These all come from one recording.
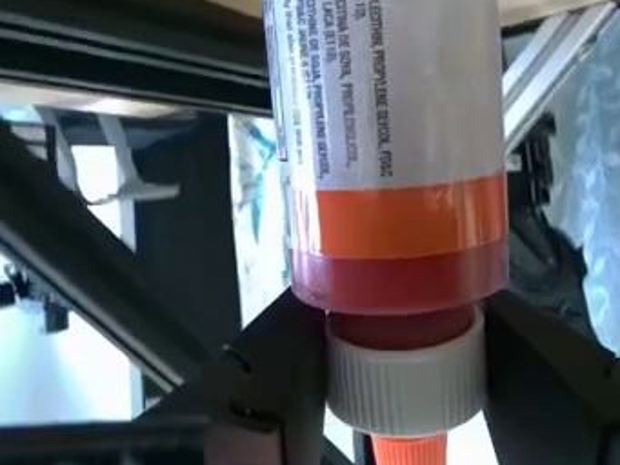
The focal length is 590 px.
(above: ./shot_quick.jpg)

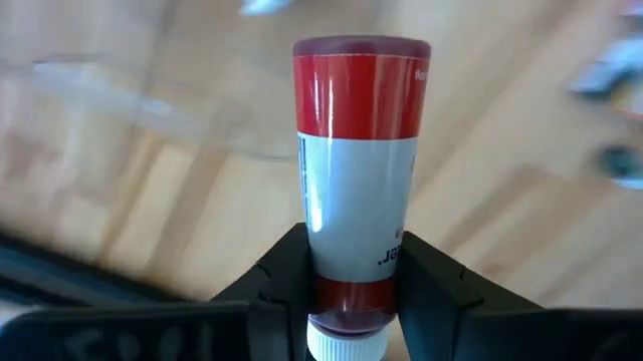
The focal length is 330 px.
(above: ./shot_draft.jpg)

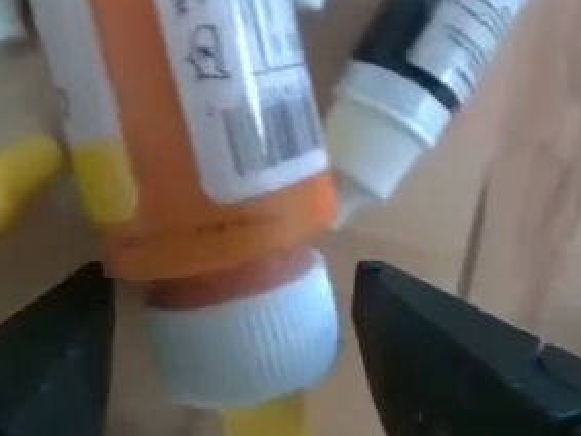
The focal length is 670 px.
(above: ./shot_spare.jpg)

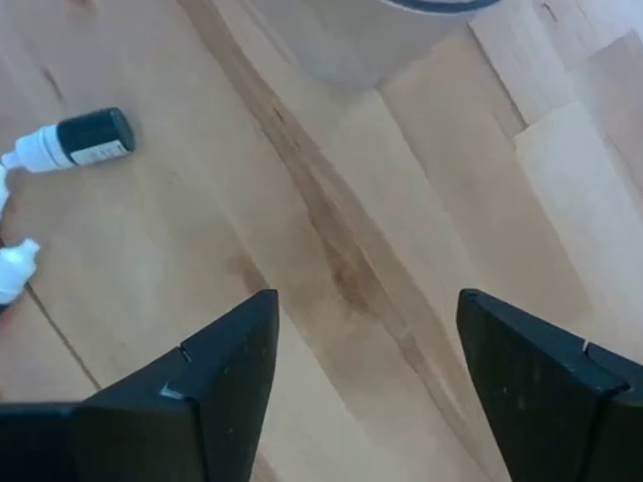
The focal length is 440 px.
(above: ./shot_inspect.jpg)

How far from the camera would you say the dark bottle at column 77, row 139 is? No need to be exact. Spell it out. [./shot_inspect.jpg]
seventeen centimetres
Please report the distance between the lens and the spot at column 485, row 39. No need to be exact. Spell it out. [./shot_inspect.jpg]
twenty centimetres
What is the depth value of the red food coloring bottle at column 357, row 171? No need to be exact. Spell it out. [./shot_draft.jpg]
seven centimetres
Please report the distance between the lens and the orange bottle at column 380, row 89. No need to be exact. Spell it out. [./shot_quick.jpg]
eight centimetres
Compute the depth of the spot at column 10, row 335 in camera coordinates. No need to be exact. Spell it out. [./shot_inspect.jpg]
nineteen centimetres
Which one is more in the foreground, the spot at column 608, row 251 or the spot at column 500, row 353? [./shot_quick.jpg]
the spot at column 500, row 353
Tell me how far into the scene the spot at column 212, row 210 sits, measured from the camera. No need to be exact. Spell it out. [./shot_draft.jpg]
twenty-nine centimetres
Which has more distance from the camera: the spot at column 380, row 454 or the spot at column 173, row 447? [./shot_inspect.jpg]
the spot at column 380, row 454
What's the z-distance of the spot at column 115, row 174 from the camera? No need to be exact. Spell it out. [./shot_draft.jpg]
twenty-seven centimetres
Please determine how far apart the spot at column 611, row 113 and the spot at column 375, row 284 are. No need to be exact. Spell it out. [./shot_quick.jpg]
two hundred sixty centimetres
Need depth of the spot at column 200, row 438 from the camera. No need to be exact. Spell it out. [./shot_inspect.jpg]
six centimetres
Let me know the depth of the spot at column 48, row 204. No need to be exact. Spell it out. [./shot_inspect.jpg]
nineteen centimetres
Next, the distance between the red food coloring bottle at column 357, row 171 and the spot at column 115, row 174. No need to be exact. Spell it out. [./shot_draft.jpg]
twenty-seven centimetres
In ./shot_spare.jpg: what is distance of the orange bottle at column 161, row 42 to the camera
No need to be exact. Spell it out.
eight centimetres
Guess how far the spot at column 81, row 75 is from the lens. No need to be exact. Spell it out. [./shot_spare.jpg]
eight centimetres
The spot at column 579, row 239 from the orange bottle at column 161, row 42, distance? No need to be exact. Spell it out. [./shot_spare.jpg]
nine centimetres
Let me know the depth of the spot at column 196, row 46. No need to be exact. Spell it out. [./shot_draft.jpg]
twenty-three centimetres
